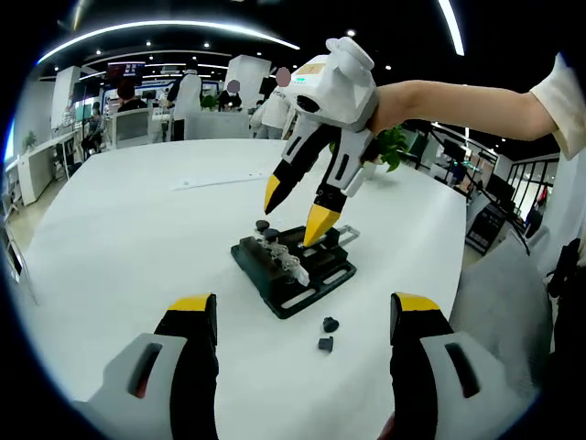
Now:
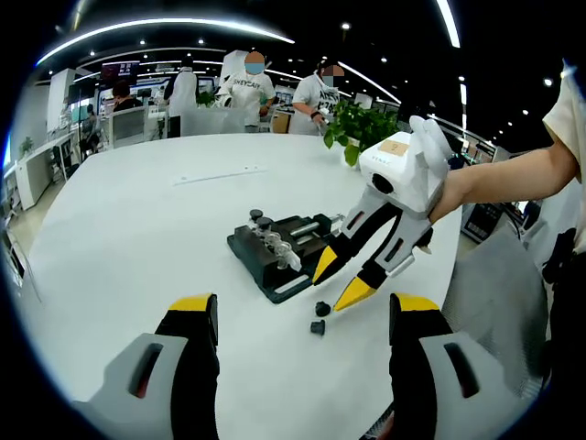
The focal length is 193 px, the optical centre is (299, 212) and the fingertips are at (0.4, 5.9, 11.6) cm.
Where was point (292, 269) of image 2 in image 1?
[300, 283]
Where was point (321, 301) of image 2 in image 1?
[329, 316]
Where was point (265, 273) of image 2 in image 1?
[272, 288]
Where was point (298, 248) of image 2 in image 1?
[305, 262]
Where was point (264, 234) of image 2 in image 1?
[270, 246]
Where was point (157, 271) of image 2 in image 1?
[157, 278]
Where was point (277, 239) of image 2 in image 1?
[285, 253]
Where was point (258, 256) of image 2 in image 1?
[265, 269]
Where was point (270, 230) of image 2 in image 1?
[277, 243]
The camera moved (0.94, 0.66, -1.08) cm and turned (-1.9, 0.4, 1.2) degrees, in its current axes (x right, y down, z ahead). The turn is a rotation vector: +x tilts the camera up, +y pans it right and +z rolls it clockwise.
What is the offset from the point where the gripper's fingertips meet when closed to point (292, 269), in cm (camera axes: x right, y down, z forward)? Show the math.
Same point in image 1: (300, 283)
Lens distortion: small
With the camera's turn undone = (300, 283) rotated by (1.9, -0.4, -1.2) degrees = (300, 276)
Disparity in x = 300 - 292 = 8 px, too small to triangulate
Estimated depth ~ 24.5 cm
Right of the camera = (x - centre x) * depth / focal length = (292 - 299) * 24.5 / 193 = -0.9 cm
Down from the camera = (y - centre y) * depth / focal length = (269 - 212) * 24.5 / 193 = 7.2 cm
Offset = (right, down, depth) - fingertips = (-0.9, 7.2, 24.5) - (0.4, 5.9, 11.6) = (-1.3, 1.3, 12.9) cm
Would closing now pinch that exact spot? no
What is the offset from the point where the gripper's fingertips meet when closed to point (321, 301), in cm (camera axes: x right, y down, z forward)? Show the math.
Same point in image 1: (329, 316)
Lens distortion: too large to triangulate
Estimated depth ~ 22.0 cm
Right of the camera ~ 2.8 cm
Down from the camera ~ 10.9 cm
Offset = (right, down, depth) - fingertips = (2.8, 10.9, 22.0) - (0.4, 5.9, 11.6) = (2.4, 5.0, 10.4) cm
Would closing now pinch that exact spot? no
